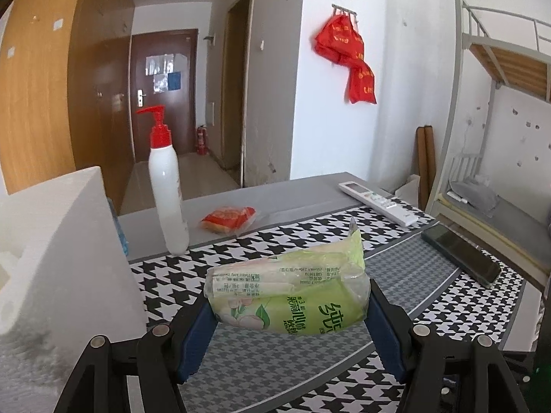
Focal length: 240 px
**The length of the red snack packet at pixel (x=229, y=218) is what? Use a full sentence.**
Tip to tip, the red snack packet at pixel (x=229, y=218) measures about 8.5 cm.

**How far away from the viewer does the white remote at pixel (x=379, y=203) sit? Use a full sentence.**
From where the picture was taken, the white remote at pixel (x=379, y=203) is about 44.7 cm away.

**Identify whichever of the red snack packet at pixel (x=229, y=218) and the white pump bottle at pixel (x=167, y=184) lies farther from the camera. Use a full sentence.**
Between the red snack packet at pixel (x=229, y=218) and the white pump bottle at pixel (x=167, y=184), the greater distance from the camera belongs to the red snack packet.

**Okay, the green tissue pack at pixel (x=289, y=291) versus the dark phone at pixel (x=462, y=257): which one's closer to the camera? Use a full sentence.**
Of the green tissue pack at pixel (x=289, y=291) and the dark phone at pixel (x=462, y=257), nearest the camera position is the green tissue pack.

